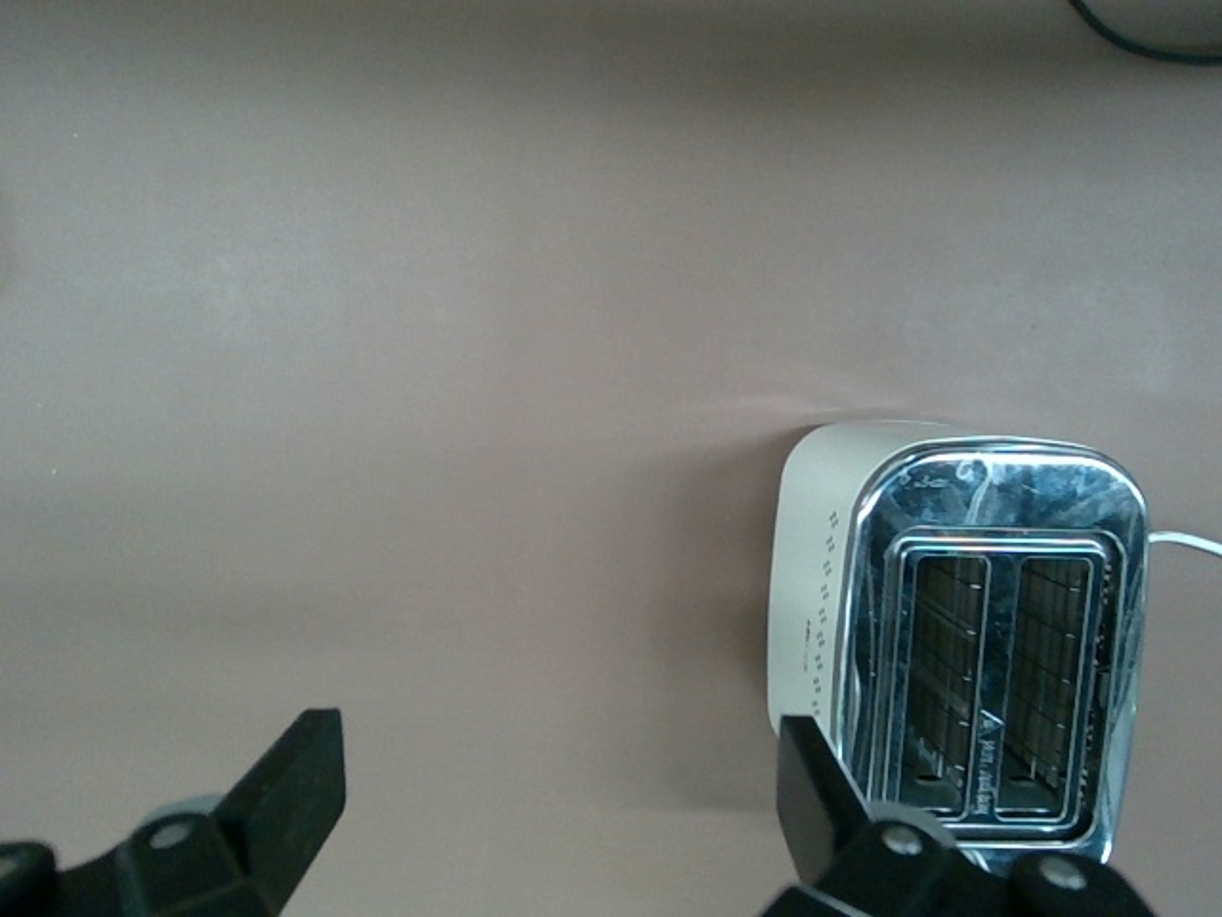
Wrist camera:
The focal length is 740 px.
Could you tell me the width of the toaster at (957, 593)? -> About 8.0 inches.
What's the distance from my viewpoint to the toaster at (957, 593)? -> About 15.4 inches.
